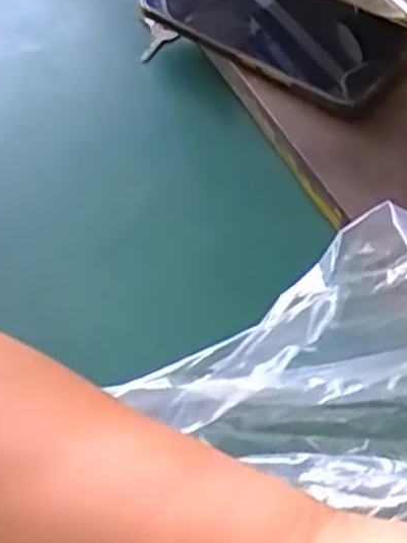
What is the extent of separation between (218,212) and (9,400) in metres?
0.224

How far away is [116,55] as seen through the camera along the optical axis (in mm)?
481

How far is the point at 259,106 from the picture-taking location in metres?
0.415

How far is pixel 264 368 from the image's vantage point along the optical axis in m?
0.315

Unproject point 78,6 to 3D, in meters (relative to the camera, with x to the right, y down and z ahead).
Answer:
(-0.086, -0.183, 0.510)

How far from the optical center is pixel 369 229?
0.906 ft

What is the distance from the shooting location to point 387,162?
1.236 feet

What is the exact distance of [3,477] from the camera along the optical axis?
0.252 meters

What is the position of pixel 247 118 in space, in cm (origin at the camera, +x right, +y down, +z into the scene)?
(2.6, -9.2, 44.4)

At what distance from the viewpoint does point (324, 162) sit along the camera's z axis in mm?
386

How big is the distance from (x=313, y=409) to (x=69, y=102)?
0.259 meters

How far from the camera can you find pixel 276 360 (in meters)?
0.313

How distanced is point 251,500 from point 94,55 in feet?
1.094

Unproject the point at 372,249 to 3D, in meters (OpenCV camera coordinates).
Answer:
(0.063, -0.008, 0.277)

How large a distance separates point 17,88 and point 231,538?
0.338 metres

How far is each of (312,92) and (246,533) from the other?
24.7cm

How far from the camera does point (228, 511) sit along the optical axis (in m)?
0.238

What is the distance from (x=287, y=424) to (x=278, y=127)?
163mm
